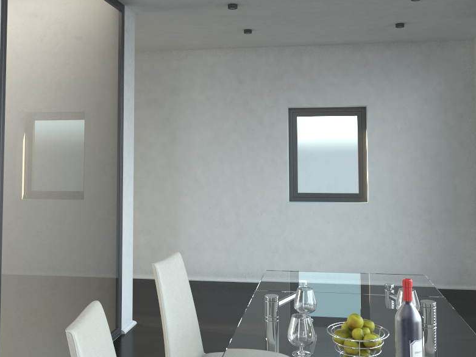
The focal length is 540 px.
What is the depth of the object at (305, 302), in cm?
230.0
